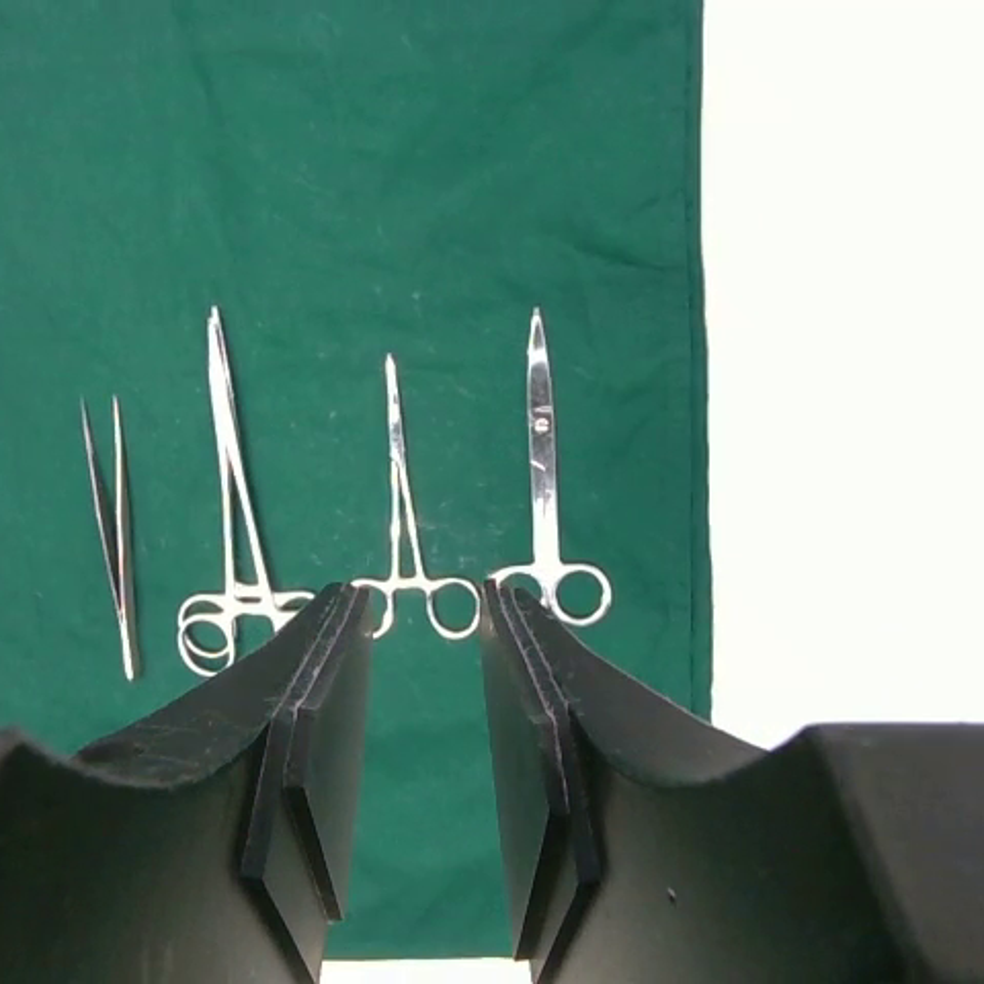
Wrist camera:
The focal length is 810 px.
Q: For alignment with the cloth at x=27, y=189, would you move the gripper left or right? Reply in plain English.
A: Left, judging by the image.
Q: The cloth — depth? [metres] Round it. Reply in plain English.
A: Approximately 0.34 meters.
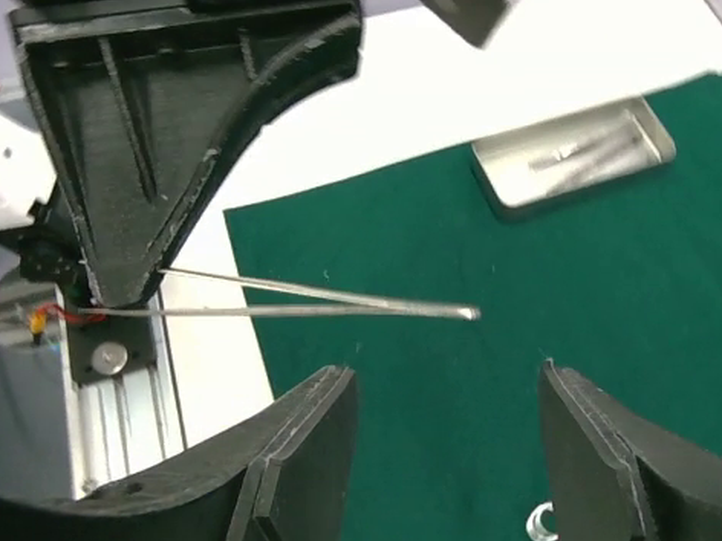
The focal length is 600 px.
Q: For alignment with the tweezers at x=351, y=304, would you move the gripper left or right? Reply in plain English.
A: Left, judging by the image.
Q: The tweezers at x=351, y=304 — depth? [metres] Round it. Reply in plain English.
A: Approximately 0.55 meters.
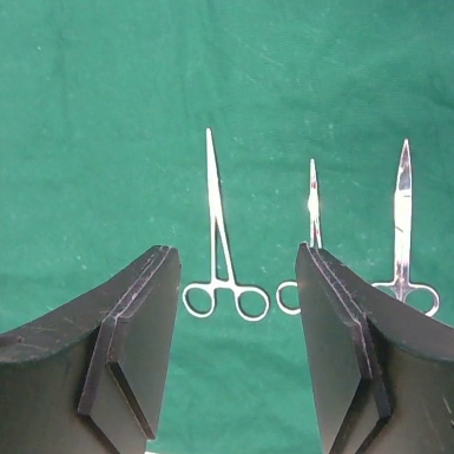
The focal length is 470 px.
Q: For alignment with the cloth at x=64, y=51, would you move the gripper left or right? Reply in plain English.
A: Left, judging by the image.
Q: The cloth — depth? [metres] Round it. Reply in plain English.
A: Approximately 0.34 meters.
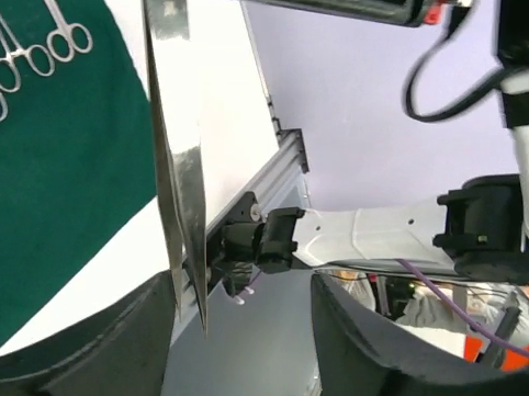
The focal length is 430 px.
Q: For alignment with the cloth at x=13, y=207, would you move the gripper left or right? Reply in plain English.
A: Left, judging by the image.
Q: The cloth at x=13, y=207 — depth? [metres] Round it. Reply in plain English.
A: Approximately 0.38 meters.
